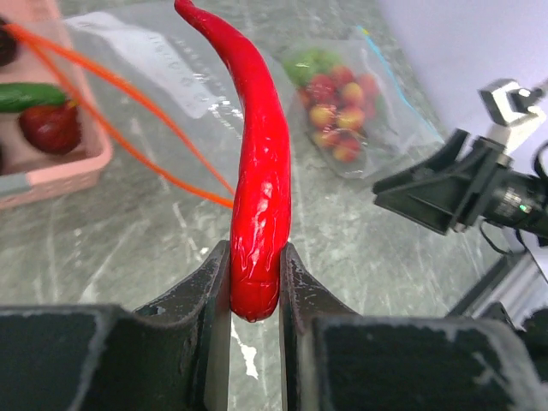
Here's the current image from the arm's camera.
(1) Depth to the red chili pepper at (261, 171), please. Give it in inches. Leave out the unit.
Solution: 5.3
(2) Depth to the point at (528, 218), please. Give it in inches. Leave out the unit.
Solution: 13.3
(3) Depth to the point at (357, 276), please. Give it in inches. Leave out the unit.
Solution: 18.6
(4) Depth to the point at (533, 149), please. Give it in inches. Leave out the unit.
Solution: 25.1
(5) Depth to the point at (497, 237), please. Give it in inches. Leave out the unit.
Solution: 26.5
